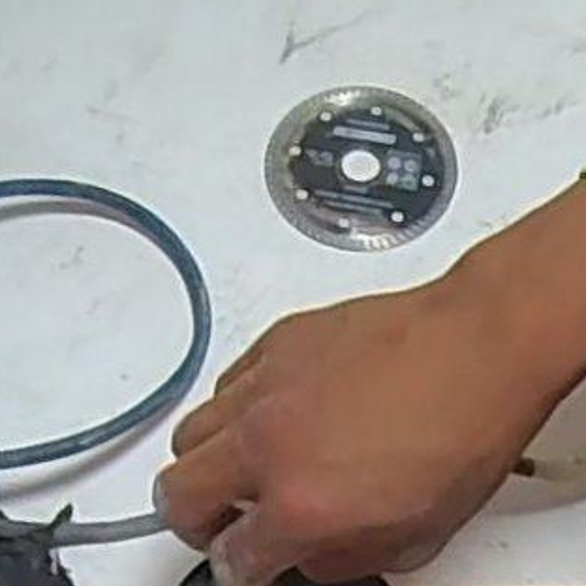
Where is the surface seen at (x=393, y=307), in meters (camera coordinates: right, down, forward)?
(0.033, 0.005, 0.386)

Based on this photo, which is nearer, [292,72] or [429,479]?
[429,479]

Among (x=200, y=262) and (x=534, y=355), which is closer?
(x=534, y=355)

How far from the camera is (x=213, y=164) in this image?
608mm

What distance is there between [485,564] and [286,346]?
196 millimetres

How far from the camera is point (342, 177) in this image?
23.88 inches

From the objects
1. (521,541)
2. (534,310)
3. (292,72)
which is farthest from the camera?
(292,72)

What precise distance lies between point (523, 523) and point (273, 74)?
27.8cm

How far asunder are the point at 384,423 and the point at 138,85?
34.7 centimetres

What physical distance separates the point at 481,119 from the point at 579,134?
0.172 ft

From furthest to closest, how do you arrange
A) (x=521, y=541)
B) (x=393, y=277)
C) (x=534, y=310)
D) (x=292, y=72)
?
(x=292, y=72)
(x=393, y=277)
(x=521, y=541)
(x=534, y=310)

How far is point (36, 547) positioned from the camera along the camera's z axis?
0.513 metres

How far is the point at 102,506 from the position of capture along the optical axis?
0.523 m

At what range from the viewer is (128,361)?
0.558 metres

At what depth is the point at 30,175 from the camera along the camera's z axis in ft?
1.946

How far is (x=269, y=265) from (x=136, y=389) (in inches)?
3.63

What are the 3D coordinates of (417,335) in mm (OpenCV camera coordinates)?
(39, 13, 361)

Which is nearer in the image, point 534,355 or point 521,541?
point 534,355

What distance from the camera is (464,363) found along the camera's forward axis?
0.343 meters

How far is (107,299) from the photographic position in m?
0.576

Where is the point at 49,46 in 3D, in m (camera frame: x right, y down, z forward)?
(-0.132, -0.134, 0.639)

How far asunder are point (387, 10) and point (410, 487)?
0.382m

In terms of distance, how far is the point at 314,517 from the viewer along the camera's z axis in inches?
13.72
